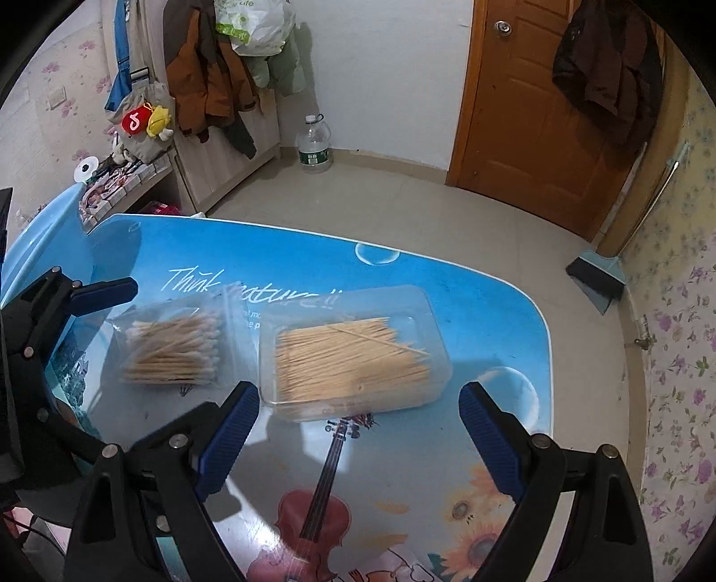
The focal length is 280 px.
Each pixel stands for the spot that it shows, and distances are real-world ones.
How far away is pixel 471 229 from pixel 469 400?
115.8 centimetres

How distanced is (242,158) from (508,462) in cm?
149.0

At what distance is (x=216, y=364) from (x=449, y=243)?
1.042m

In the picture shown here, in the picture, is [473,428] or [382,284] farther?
[382,284]

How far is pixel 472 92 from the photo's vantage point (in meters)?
0.842

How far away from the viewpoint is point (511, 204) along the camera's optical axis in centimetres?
120.0

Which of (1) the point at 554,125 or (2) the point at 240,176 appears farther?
(2) the point at 240,176

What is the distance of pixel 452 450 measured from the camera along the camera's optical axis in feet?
0.414

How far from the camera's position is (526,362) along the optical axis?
0.510 feet

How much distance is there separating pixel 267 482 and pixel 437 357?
0.116 meters

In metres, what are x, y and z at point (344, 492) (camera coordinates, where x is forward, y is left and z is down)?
(0.114, 0.007, 0.092)

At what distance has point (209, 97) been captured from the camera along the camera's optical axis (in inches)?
25.59

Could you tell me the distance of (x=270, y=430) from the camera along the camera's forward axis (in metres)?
0.131

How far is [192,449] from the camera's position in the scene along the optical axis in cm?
6.5

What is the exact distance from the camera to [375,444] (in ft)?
0.424

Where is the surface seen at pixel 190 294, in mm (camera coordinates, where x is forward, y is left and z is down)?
(185, 132, -10)

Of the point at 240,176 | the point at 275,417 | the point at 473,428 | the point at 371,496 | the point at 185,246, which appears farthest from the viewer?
the point at 240,176

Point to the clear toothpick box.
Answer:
(353, 354)
